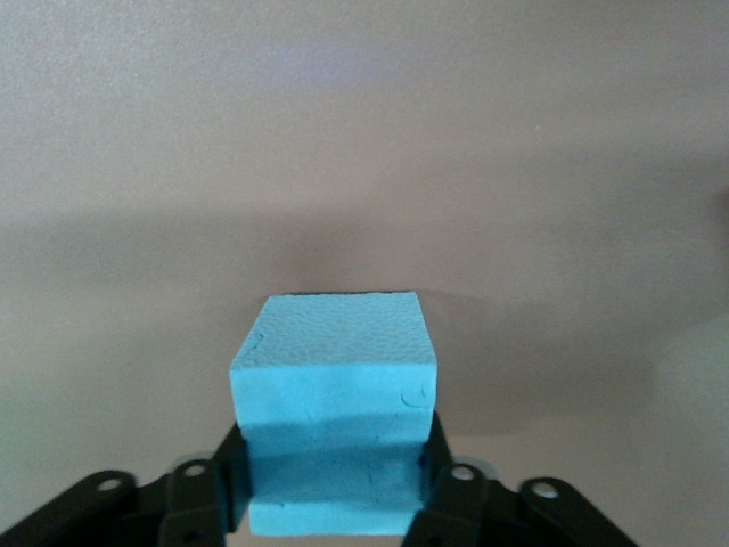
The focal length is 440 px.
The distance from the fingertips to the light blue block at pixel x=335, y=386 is 1.9 in.
